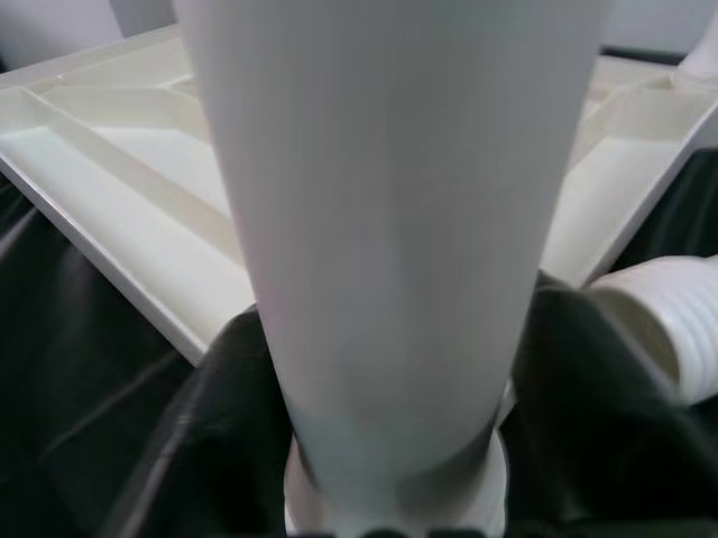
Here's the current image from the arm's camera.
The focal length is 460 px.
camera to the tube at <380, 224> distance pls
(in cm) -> The camera is 5.1 centimetres from the tube at <380, 224>.
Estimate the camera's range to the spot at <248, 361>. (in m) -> Its depth is about 0.062 metres.
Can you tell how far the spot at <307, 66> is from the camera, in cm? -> I'd estimate 4.3 centimetres.
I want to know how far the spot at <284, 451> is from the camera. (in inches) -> It's 2.6 inches away.
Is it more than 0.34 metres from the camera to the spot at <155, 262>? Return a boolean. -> false
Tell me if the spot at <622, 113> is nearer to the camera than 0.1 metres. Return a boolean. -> false
